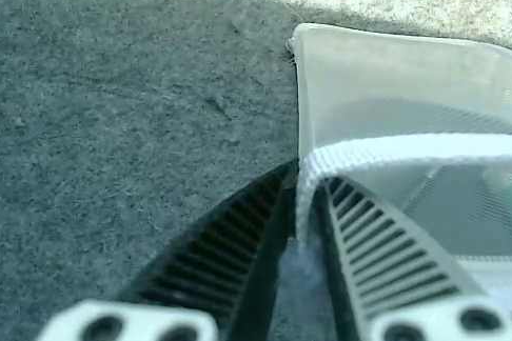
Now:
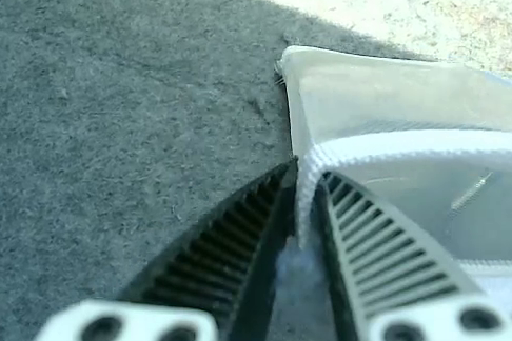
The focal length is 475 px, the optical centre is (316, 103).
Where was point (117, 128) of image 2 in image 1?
[79, 149]
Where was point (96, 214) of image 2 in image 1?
[73, 237]
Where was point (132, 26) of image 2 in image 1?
[75, 42]
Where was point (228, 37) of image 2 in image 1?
[175, 36]
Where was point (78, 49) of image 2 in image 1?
[25, 75]
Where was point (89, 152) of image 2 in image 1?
[55, 176]
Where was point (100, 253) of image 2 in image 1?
[85, 274]
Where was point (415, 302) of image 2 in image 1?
on the gripper
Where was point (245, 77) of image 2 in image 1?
[199, 75]
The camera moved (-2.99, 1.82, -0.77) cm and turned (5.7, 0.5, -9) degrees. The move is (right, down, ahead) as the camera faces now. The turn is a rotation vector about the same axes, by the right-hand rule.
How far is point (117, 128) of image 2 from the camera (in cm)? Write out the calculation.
Same point in image 1: (79, 149)
Lens distortion: small
Corrected for the turn = (79, 149) rotated by (-5.7, -0.5, 9) degrees = (63, 159)
Parallax in x = 63 - 117 = -54 px
Pixels from centre = 63 - 316 = -253 px
Depth = (focal length · move right - pixels from centre · move ahead) / parallax = (475 · (-2.99) - (-253) · (-0.77)) / (-54) = (-1420.25 - 194.81) / (-54) = -1615.06 / (-54) = 29.9 cm
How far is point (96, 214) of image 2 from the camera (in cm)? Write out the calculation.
Same point in image 1: (73, 237)
Lens distortion: small
Corrected for the turn = (73, 237) rotated by (-5.7, -0.5, 9) degrees = (38, 248)
Parallax in x = 38 - 96 = -58 px
Pixels from centre = 38 - 316 = -278 px
Depth = (focal length · move right - pixels from centre · move ahead) / parallax = (475 · (-2.99) - (-278) · (-0.77)) / (-58) = (-1420.25 - 214.06) / (-58) = -1634.31 / (-58) = 28.2 cm
